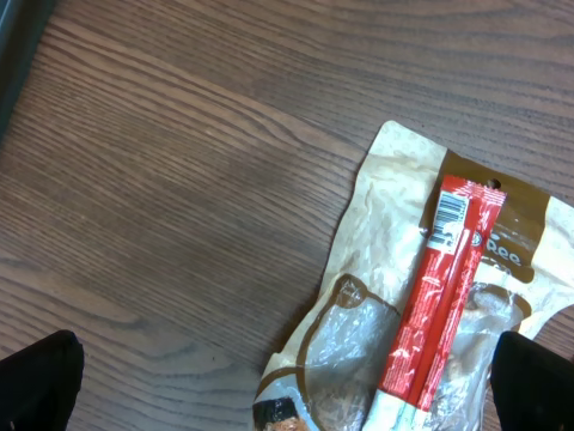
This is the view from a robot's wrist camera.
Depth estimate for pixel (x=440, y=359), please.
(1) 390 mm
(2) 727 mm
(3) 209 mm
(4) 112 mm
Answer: 3
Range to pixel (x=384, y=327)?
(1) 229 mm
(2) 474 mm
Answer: 1
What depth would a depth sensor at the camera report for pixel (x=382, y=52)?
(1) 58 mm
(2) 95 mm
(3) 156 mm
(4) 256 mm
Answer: 4
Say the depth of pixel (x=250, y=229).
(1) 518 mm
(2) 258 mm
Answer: 2
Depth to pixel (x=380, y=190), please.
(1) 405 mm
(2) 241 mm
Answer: 2
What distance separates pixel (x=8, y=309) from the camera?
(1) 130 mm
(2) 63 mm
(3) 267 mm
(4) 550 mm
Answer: 3
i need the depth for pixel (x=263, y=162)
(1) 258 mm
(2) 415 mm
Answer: 1
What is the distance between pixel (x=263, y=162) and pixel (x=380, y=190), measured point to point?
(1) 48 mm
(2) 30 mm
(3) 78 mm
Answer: 3
